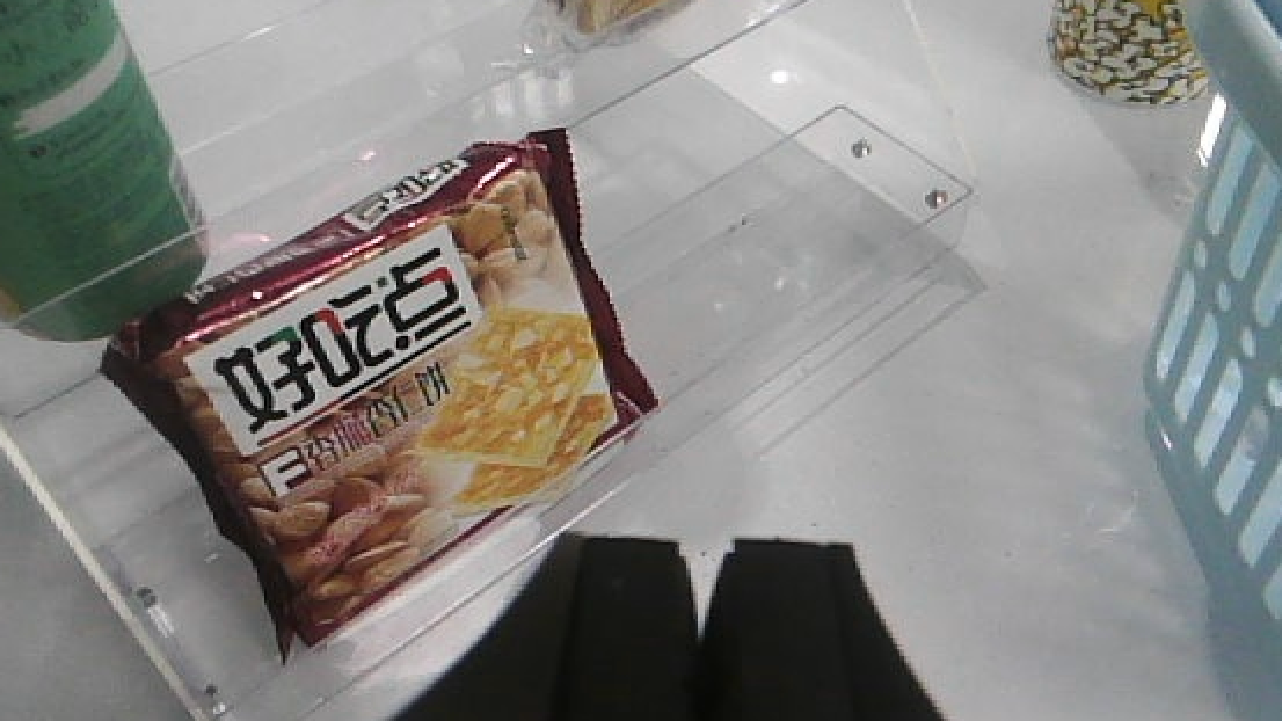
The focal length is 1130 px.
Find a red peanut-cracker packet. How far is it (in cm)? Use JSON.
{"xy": [409, 374], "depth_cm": 33.7}
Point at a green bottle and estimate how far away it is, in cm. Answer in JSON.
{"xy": [79, 207], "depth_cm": 29.8}
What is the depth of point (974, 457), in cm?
42.9
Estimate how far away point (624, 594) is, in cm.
10.4
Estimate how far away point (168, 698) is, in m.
0.366
